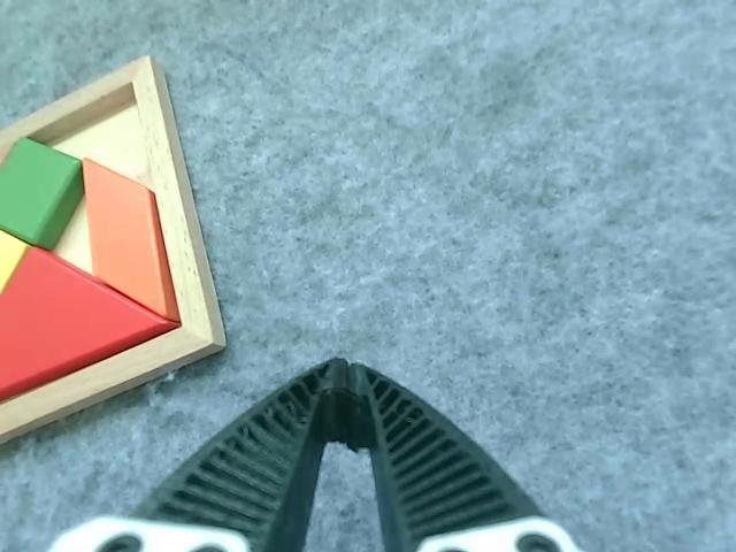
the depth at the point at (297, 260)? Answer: about 16.9 cm
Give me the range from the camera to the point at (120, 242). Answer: about 17.6 cm
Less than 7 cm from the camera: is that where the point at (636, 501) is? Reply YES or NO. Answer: NO
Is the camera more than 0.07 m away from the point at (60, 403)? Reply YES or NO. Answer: YES
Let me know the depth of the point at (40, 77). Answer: about 22.5 cm
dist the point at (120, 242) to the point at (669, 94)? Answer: about 17.9 cm
